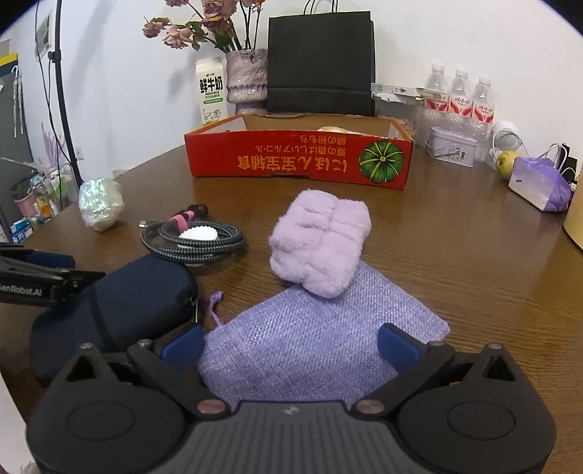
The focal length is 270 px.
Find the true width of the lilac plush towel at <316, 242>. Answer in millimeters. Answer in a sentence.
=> A grasp on the lilac plush towel at <316, 242> requires a jaw opening of about 58 millimeters.
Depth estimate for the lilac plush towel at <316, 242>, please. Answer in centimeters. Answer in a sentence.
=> From where the picture was taken, the lilac plush towel at <316, 242> is about 16.9 centimeters away.
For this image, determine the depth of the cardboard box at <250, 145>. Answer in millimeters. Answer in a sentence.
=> Measured from the camera, the cardboard box at <250, 145> is 347 millimeters away.
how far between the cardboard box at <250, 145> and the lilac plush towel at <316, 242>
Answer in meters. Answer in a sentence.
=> Between the cardboard box at <250, 145> and the lilac plush towel at <316, 242>, the distance is 0.244 meters.
